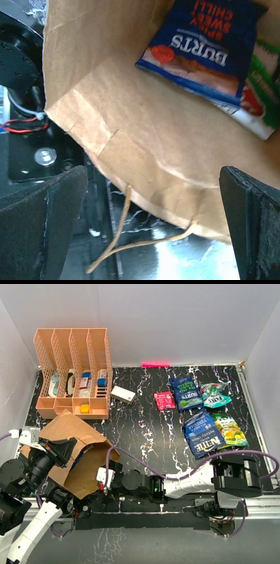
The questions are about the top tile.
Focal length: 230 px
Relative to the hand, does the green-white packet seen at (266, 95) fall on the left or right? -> right
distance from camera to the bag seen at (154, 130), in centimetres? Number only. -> 26.5
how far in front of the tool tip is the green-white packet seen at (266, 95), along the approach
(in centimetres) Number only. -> 17.1
